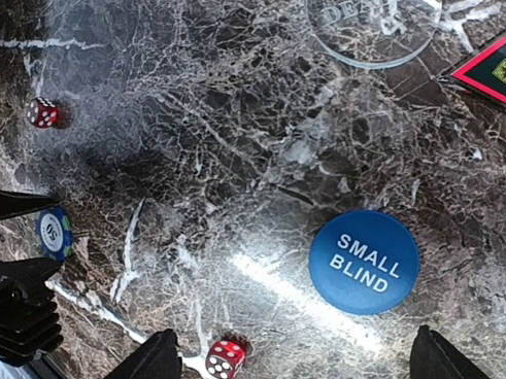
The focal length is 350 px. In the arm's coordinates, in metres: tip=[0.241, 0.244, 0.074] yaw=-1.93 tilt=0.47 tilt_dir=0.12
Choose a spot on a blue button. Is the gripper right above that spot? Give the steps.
Blue button: at (364, 265)
Going straight down, the gripper lands at: (327, 285)
Error right in the picture ≈ 0.015 m
Error up in the picture ≈ 0.010 m
Picture right, in the arm's axes = (cos(yaw), sin(yaw)) = (cos(-1.93), sin(-1.93)) = (-0.352, -0.936)
Picture up, in the arm's axes = (-sin(yaw), cos(yaw)) = (0.936, -0.352)
Move = error right × picture right + error up × picture up = 0.015 × (-0.352, -0.936) + 0.010 × (0.936, -0.352) = (0.004, -0.018) m
New position = tip + move = (0.241, 0.244) + (0.004, -0.018) = (0.245, 0.226) m
Distance to move = √(0.004² + (-0.018)²) = 0.018 m
Lined up (within 0.02 m)? 0.018 < 0.02, so yes
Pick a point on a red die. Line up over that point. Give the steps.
Red die: at (225, 358)
Going straight down, the gripper lands at: (327, 285)
Error right in the picture ≈ -0.049 m
Error up in the picture ≈ -0.041 m
Picture right, in the arm's axes = (cos(yaw), sin(yaw)) = (cos(-1.93), sin(-1.93)) = (-0.352, -0.936)
Picture up, in the arm's axes = (-sin(yaw), cos(yaw)) = (0.936, -0.352)
Move = error right × picture right + error up × picture up = -0.049 × (-0.352, -0.936) + (-0.041) × (0.936, -0.352) = (-0.021, 0.060) m
New position = tip + move = (0.241, 0.244) + (-0.021, 0.060) = (0.220, 0.304) m
Distance to move = √((-0.021)² + 0.060²) = 0.064 m
Lined up already (within 0.02 m)? 0.064 ≥ 0.02, so no
